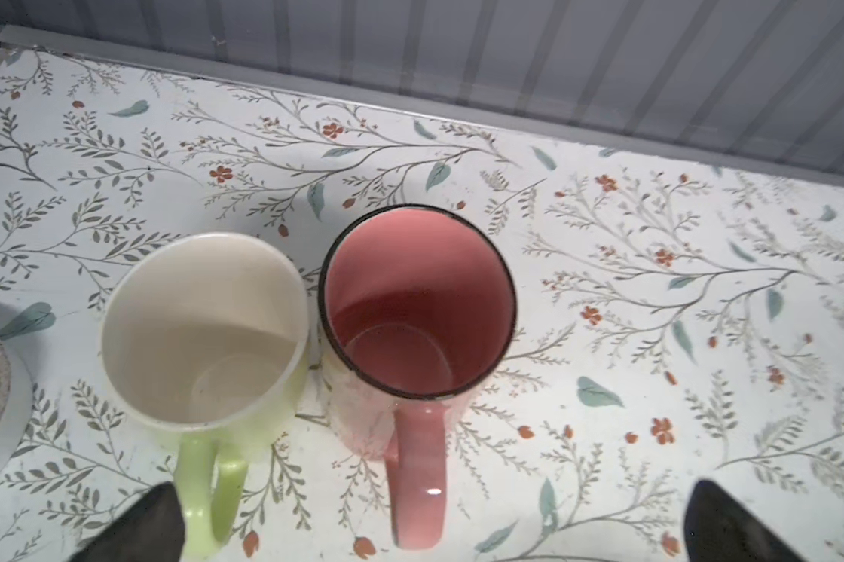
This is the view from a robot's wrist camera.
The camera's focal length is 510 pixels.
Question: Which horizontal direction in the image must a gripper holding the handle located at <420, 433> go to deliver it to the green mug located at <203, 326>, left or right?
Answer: left

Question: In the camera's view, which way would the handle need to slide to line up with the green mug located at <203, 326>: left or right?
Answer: left

